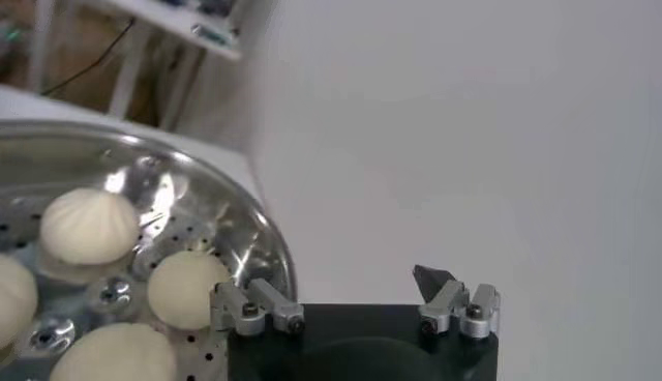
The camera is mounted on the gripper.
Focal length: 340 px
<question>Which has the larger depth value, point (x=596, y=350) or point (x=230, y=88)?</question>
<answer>point (x=230, y=88)</answer>
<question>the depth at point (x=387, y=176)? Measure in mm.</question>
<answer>518</answer>
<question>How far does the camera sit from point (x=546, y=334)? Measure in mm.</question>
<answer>318</answer>
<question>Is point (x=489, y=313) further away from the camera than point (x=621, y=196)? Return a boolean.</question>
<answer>false</answer>
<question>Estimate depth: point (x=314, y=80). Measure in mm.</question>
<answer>742</answer>
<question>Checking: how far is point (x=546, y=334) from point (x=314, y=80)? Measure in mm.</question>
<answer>619</answer>
